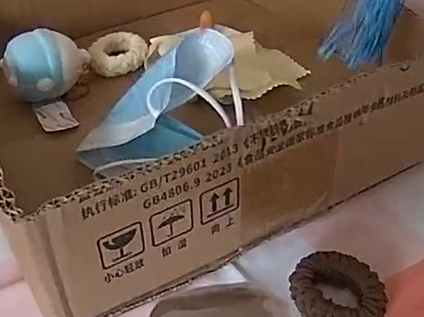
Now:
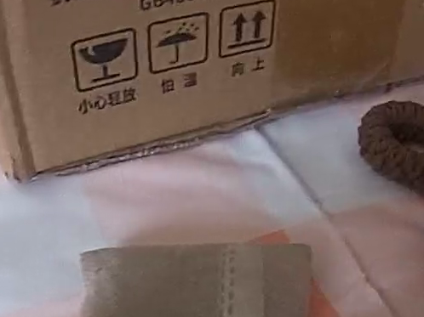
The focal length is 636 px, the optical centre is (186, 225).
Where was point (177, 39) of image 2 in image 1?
[171, 220]
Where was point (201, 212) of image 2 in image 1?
out of view
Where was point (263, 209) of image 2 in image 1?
out of view
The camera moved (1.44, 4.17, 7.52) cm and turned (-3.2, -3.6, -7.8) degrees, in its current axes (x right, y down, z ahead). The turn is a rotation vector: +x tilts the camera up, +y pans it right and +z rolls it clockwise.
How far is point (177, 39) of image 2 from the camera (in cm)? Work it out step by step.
Match in image 1: (171, 220)
Lens distortion: too large to triangulate
Depth by eye ~ 19.5 cm
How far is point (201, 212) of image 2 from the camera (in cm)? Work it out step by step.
Match in image 1: out of view, so can't triangulate
Depth by eye ~ 20.9 cm
